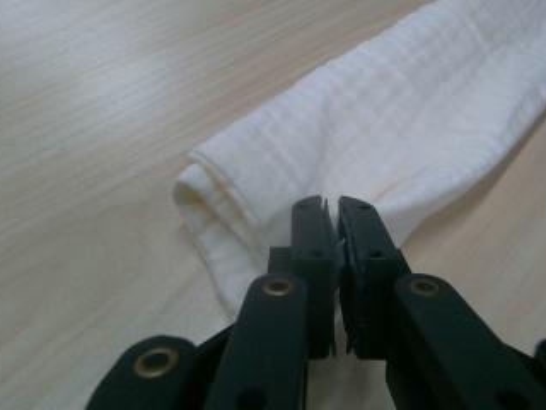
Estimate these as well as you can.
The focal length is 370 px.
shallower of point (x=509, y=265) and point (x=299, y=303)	Point (x=299, y=303)
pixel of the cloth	(x=412, y=128)
